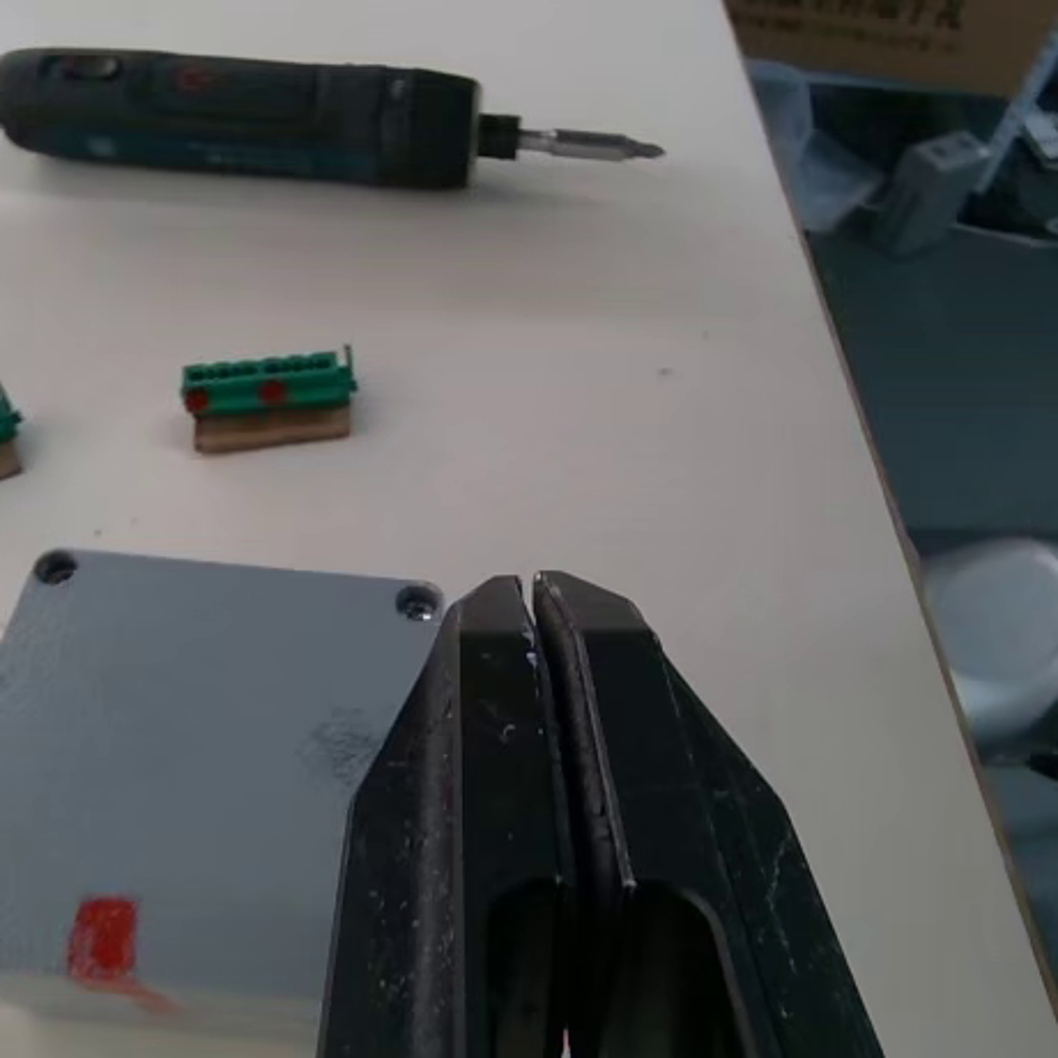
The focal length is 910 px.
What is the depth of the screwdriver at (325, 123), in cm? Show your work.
Physical span ≈ 3.6 cm
Edges: (321, 178), (330, 66)
Apparent span = √((330 - 321)² + (178 - 66)²) = 112 px
Depth = focal length × physical span / apparent span = 910 × 3.6 / 112 = 29.2 cm
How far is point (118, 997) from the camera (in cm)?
14.1
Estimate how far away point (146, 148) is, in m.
0.31
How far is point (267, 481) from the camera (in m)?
0.25
